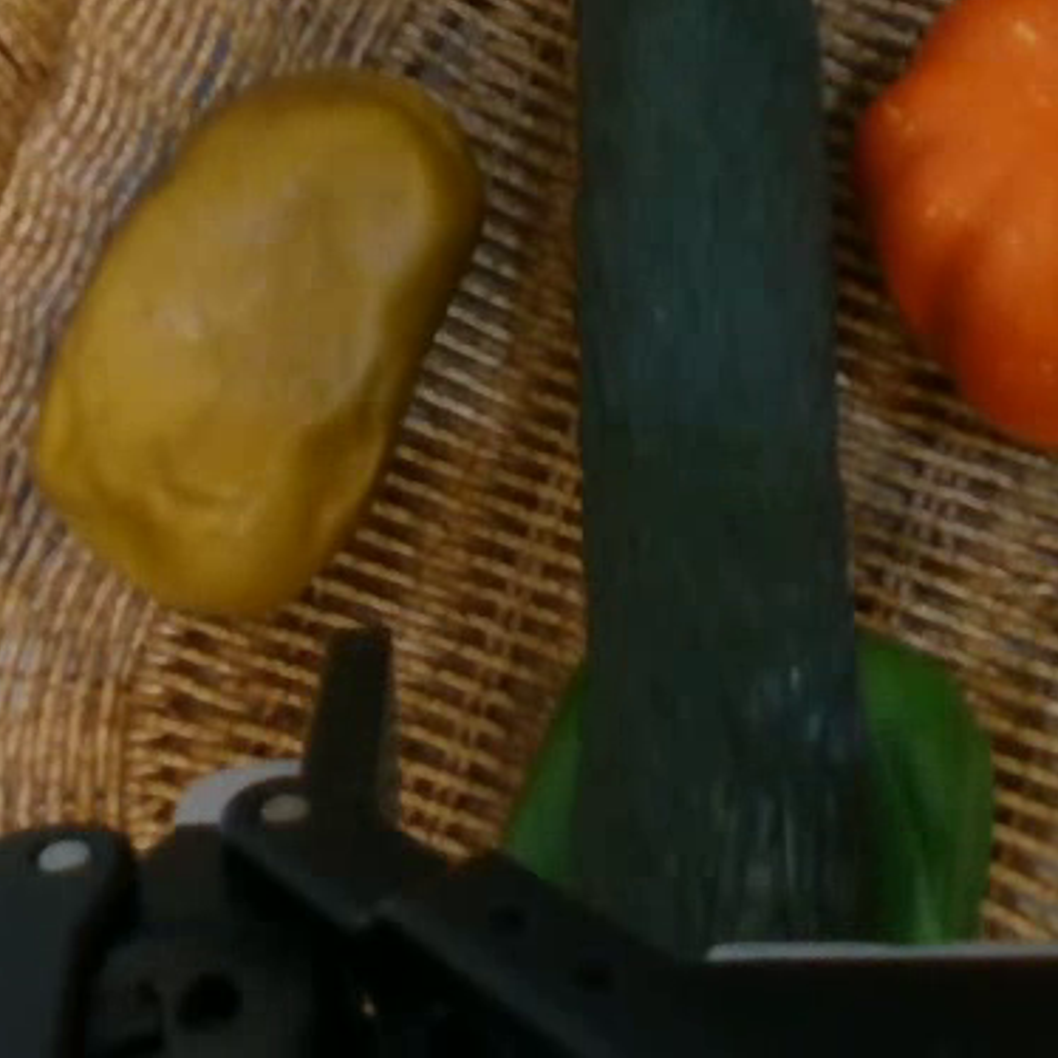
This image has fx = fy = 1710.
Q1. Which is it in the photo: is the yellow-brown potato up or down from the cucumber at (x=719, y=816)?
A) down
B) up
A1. B)

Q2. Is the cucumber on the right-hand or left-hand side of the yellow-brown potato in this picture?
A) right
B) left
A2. A)

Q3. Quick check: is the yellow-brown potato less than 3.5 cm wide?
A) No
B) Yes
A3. A)

